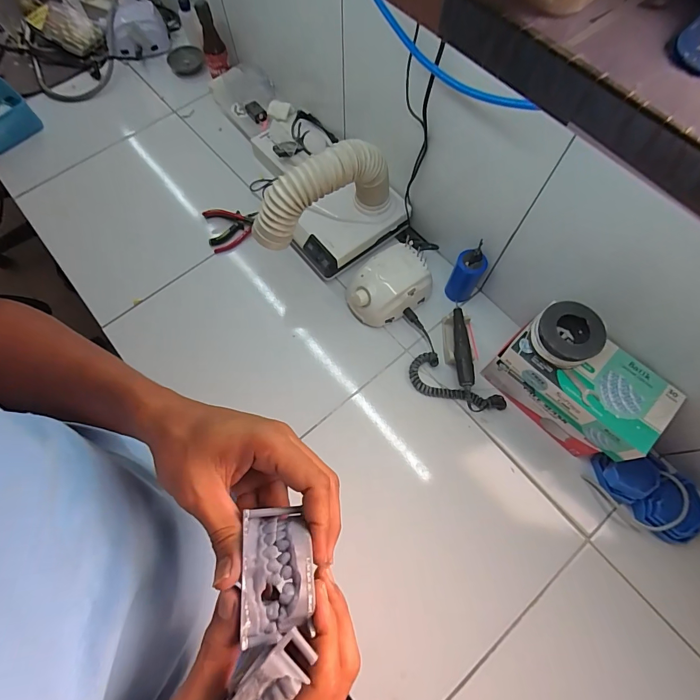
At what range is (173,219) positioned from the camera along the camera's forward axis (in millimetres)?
920

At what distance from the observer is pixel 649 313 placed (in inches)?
24.10

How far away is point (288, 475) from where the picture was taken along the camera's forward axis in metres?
0.26

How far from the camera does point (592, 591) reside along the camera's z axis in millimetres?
611

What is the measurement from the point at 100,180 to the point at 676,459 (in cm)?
119.1

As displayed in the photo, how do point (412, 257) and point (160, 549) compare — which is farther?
point (412, 257)

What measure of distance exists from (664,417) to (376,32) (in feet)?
2.32

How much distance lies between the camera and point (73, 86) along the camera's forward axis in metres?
0.84

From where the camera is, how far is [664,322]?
1.978 feet

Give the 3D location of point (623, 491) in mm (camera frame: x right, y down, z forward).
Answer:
(402, 207, 567)

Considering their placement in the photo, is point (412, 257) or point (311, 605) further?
point (412, 257)

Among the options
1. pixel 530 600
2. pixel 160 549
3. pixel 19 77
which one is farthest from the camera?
pixel 19 77

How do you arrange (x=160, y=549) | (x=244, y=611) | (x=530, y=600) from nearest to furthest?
(x=244, y=611), (x=160, y=549), (x=530, y=600)

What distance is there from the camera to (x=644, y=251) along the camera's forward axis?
1.885 feet

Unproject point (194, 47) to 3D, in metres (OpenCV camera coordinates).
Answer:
(-0.335, -0.654, 0.836)

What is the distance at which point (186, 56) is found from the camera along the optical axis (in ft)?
2.71

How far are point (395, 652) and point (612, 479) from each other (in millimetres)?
402

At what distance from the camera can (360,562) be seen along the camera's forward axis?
0.62 metres

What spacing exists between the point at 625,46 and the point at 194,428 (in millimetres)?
292

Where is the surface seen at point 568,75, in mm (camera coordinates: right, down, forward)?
(73, -92, 130)

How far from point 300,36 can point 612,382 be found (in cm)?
78.3

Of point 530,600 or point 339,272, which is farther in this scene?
point 339,272

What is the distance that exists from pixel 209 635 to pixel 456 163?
24.96 inches
